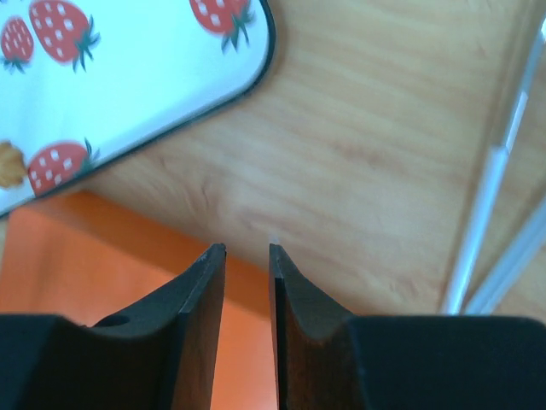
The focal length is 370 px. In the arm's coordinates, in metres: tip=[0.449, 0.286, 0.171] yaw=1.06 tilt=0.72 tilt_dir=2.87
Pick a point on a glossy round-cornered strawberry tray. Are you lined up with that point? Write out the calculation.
Glossy round-cornered strawberry tray: at (49, 83)
Going straight down, the gripper lands at: (291, 196)
Gap right in the image ≈ -0.203 m
Gap up in the image ≈ 0.090 m
Image right, in the arm's axes = (cos(yaw), sin(yaw)) = (cos(1.06), sin(1.06)) = (0.489, 0.872)
Image up, in the arm's axes = (-sin(yaw), cos(yaw)) = (-0.872, 0.489)
Move = gap right × image right + gap up × image up = -0.203 × (0.489, 0.872) + 0.090 × (-0.872, 0.489) = (-0.178, -0.133) m
Target = tip + move = (0.449, 0.286) + (-0.178, -0.133) = (0.271, 0.153) m
Distance to move = √((-0.178)² + (-0.133)²) = 0.222 m
Lined up (within 0.02 m)? 0.222 ≥ 0.02, so no
